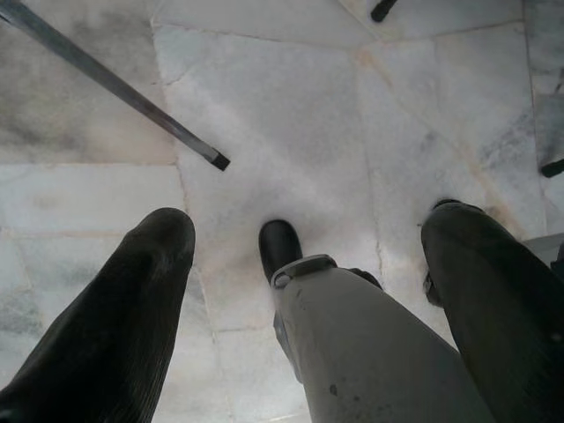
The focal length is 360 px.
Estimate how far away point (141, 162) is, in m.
0.562
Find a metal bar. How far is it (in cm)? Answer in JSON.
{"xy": [28, 22], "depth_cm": 30.2}
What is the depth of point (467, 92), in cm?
59.5
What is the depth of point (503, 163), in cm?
61.2
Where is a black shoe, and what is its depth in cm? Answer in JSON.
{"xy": [278, 241], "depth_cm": 57.5}
